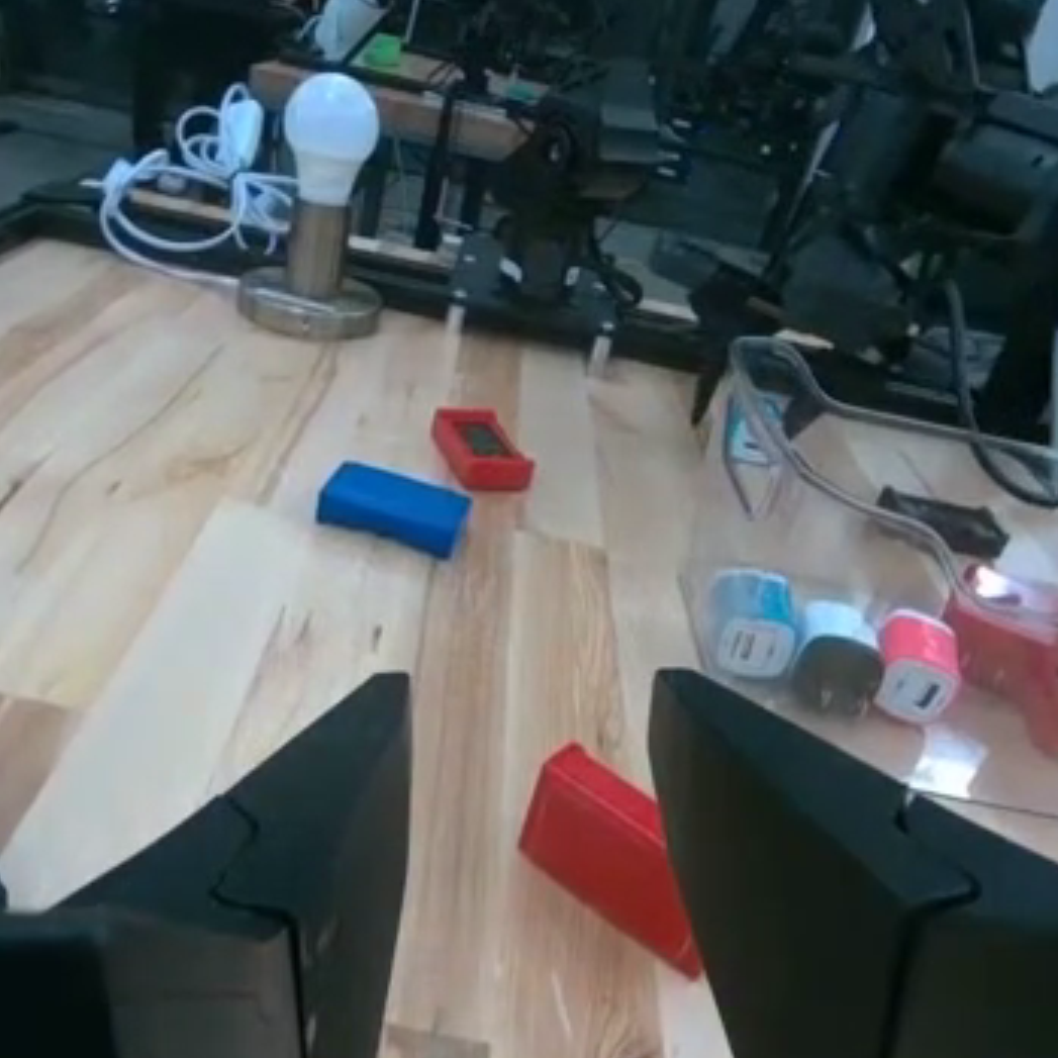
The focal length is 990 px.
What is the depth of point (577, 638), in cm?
39.7
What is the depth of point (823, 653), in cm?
37.3
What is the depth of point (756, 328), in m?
0.555
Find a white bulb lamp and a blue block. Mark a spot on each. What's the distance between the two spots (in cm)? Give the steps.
White bulb lamp: at (310, 304), depth ≈ 64.9 cm
Blue block: at (377, 501), depth ≈ 43.3 cm
Difference in the image plane ≈ 15.2 cm
Depth difference = 64.9 − 43.3 = 21.6 cm
Distance = √(difference in the image plane² + depth difference²) = √(15.2² + 21.6²) = 26.4 cm
